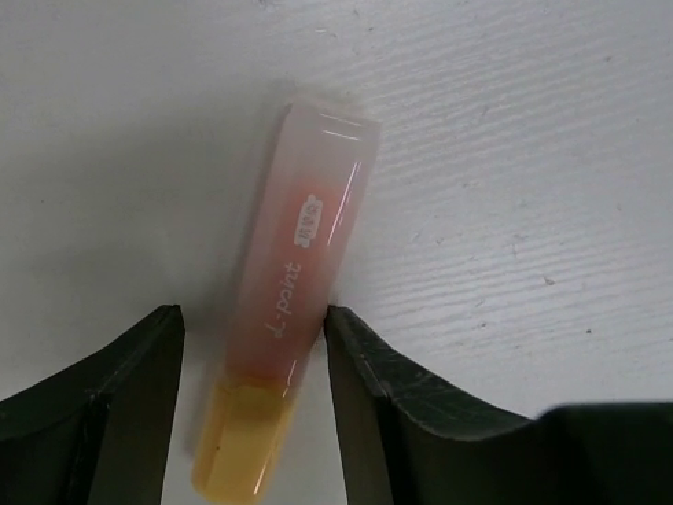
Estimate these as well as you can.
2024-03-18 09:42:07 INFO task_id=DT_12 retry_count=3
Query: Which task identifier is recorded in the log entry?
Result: DT_12
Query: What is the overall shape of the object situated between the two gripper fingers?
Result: Long, narrow bar
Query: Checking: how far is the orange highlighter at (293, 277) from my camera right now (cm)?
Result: 14.1
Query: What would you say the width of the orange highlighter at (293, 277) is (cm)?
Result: 2.4
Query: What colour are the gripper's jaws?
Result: The gripper's jaws are black.
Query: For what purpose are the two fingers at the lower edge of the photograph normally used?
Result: They are normally used for grasping and holding objects.
